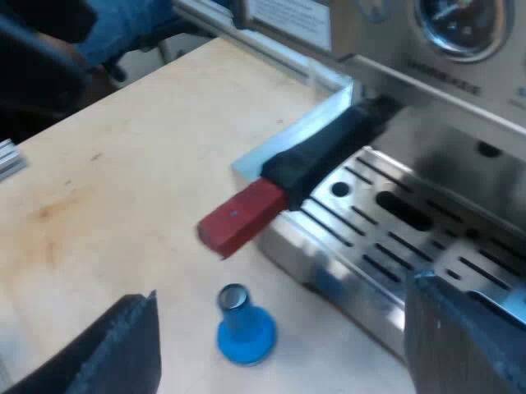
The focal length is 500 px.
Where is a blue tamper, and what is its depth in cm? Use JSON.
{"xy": [247, 328], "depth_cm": 39.5}
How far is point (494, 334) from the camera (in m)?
0.08
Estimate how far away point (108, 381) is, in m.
0.08
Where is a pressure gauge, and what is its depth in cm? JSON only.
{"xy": [466, 29], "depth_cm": 20.8}
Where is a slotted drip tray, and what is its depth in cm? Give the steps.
Pixel: (373, 226)
Endpoints: (360, 322), (453, 198)
Size in pixels = √((453 - 360)² + (322 - 198)²) = 155 px
Physical size ≈ 13.3 cm
Depth = focal length · physical size / size in pixels = 500 · 13.3 / 155 = 42.9 cm
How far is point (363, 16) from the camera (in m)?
0.24
